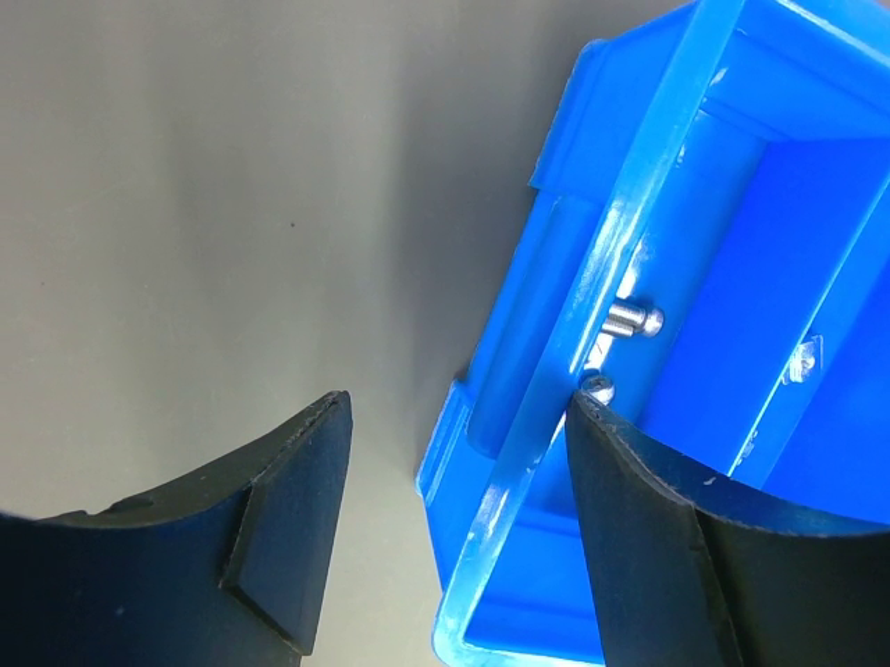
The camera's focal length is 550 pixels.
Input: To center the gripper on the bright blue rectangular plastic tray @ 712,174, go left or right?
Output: Right.
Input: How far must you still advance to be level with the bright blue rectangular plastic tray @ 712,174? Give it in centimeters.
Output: 10 centimeters.
